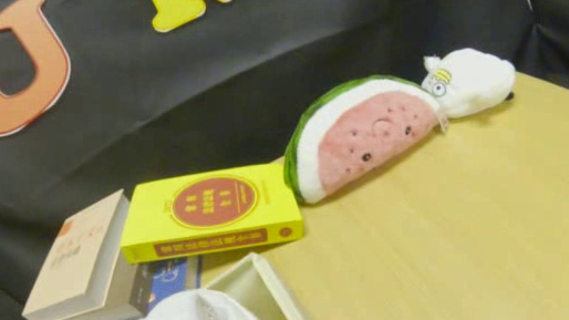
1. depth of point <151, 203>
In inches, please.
21 in
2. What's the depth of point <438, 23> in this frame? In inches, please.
32 in
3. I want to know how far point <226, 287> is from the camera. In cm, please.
26 cm
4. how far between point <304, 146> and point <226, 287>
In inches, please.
12 in
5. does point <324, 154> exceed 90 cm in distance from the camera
no
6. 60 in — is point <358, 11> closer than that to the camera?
yes
